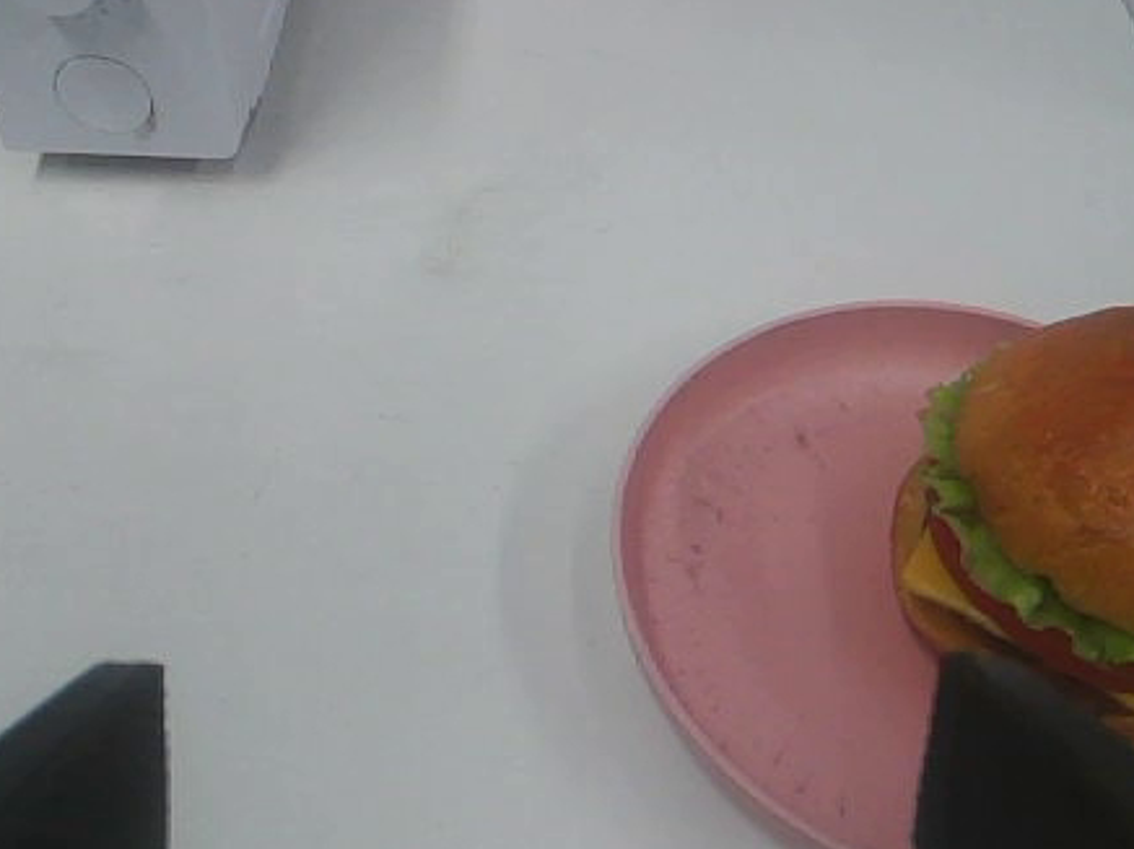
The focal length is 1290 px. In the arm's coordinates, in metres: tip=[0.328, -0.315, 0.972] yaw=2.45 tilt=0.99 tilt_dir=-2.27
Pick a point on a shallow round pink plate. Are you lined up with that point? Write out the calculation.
Shallow round pink plate: at (779, 647)
Where the gripper would land if lowered straight down: below the image
Gap right in the image: about 0.080 m
Gap up in the image: about 0.123 m
Image right, in the arm's axes = (cos(yaw), sin(yaw)) = (cos(2.45), sin(2.45)) = (-0.770, 0.638)
Image up, in the arm's axes = (-sin(yaw), cos(yaw)) = (-0.638, -0.770)
Move = gap right * image right + gap up * image up = 0.080 * (-0.770, 0.638) + 0.123 * (-0.638, -0.770) = (-0.140, -0.044) m
New position = tip + move = (0.328, -0.315) + (-0.140, -0.044) = (0.188, -0.359) m
Distance to move = sqrt((-0.140)^2 + (-0.044)^2) = 0.147 m
Lined up (within 0.02 m)? 0.147 >= 0.02, so no
